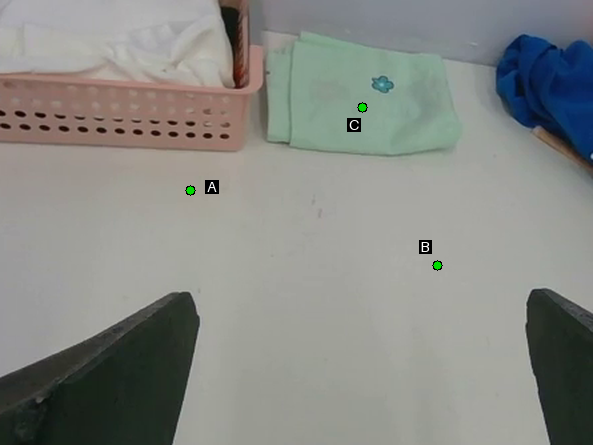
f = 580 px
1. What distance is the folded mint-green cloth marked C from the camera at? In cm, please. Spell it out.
Fifty-nine centimetres.
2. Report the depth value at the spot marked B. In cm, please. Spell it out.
Fifty centimetres.
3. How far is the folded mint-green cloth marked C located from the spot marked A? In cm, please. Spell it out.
Twenty centimetres.
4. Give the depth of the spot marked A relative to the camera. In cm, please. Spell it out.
Fifty-two centimetres.
